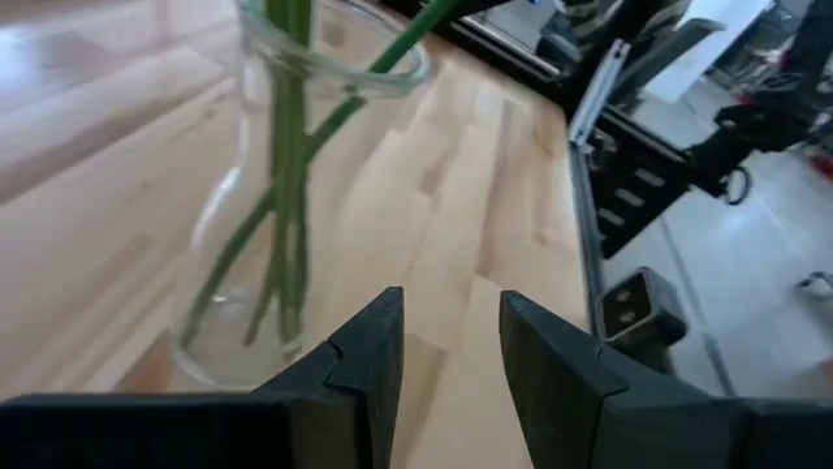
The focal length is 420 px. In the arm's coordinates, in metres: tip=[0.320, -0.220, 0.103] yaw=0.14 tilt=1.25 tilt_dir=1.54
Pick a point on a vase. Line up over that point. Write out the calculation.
Vase: pixel (255, 262)
Spot straight below the gripper: (326, 454)
Offset right in the image ≈ -0.053 m
Offset up in the image ≈ 0.029 m
Image right, in the arm's axes = (cos(yaw), sin(yaw)) = (cos(0.14), sin(0.14)) = (0.990, 0.140)
Image up, in the arm's axes = (-sin(yaw), cos(yaw)) = (-0.140, 0.990)
Move = offset right × image right + offset up × image up = -0.053 × (0.990, 0.140) + 0.029 × (-0.140, 0.990) = (-0.057, 0.021) m
New position = tip + move = (0.320, -0.220) + (-0.057, 0.021) = (0.263, -0.199) m
Length of the move = √((-0.057)² + 0.021²) = 0.061 m
Already lined up (within 0.02 m)? 0.061 ≥ 0.02, so no
